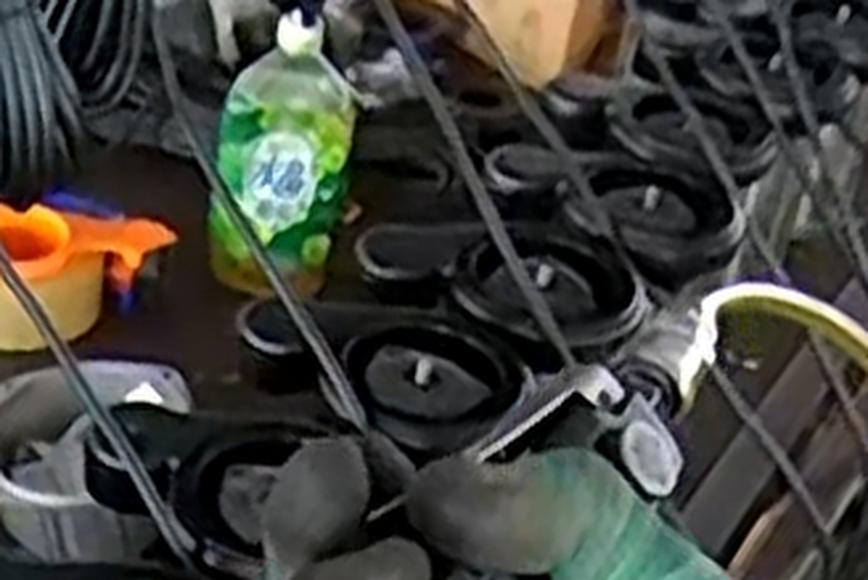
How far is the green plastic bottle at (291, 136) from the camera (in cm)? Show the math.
Endpoints: (297, 11), (263, 294)
True size ≈ 20.5 cm
Apparent size = √((297 − 263)² + (294 − 11)²) = 285 px
Focal length ≈ 1670 px
Depth = focal length × true size ÷ apparent size = 1670 × 20.5 ÷ 285 = 120.1 cm
